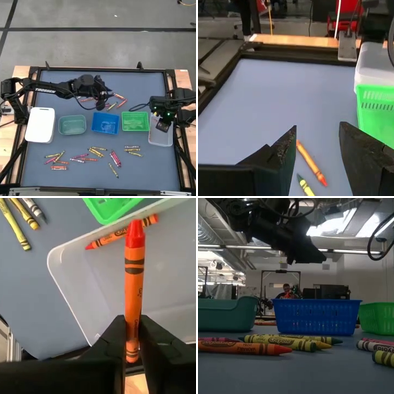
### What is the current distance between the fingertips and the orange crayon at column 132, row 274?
1.7 inches

